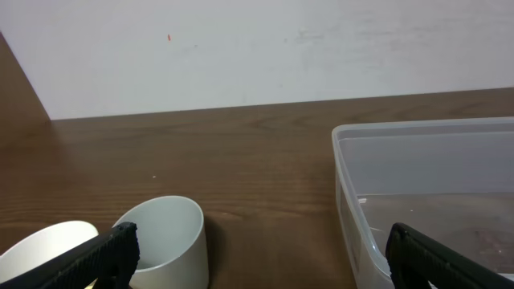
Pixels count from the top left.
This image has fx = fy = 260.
1. Would the fingertips go beyond being level with the cup at (166, 217) if the gripper moved 8 in the way it points? Return JSON.
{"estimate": true}
2. Consider the cup at (166, 217). Is the container at (426, 171) to its right or its left in the image? Return JSON.
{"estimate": "right"}
3. Along the gripper's pointing axis, does a displacement of 4 in leave the fingertips short of the plane level with the container at (426, 171)? Return JSON.
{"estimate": true}
4. Which way in the image, up or down, should the robot move the container at (426, 171) to put it at the cup at (166, 217)? Return JSON.
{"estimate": "down"}
